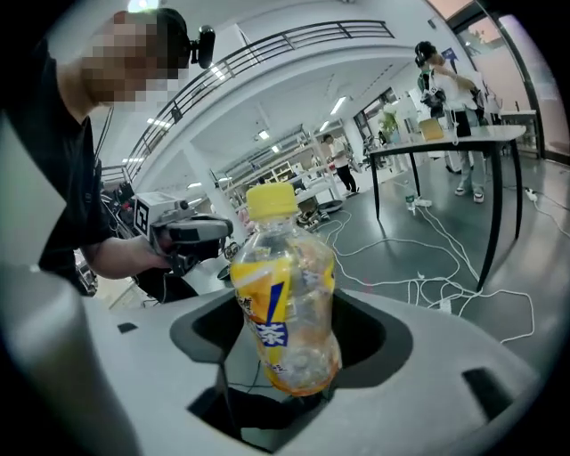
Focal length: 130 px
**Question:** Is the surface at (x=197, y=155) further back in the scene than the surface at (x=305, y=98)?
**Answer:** no

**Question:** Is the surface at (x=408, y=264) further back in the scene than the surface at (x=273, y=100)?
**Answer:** no

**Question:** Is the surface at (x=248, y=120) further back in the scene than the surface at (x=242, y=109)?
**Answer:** yes

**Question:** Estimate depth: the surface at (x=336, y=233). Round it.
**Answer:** 1.6m

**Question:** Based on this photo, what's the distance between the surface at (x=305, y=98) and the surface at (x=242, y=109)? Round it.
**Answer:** 1.8m

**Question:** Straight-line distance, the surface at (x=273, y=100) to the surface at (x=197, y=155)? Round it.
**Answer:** 1.9m

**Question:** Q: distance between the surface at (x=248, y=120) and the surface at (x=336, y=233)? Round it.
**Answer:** 3.2m

